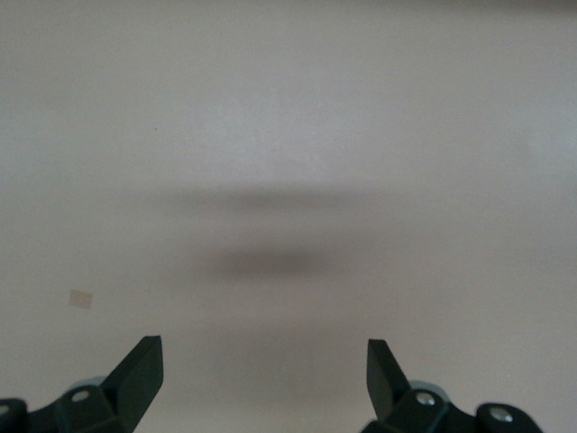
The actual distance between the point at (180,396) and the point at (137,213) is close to 27.8 cm.
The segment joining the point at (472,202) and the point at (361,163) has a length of 17.3 cm.
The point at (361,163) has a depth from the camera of 47.9 cm.
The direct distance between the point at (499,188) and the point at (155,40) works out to 51.0 cm.
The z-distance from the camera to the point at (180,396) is 51.4 cm.
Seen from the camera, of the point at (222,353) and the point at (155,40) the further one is the point at (222,353).
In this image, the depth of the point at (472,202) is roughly 49.7 cm.
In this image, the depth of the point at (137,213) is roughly 47.2 cm.
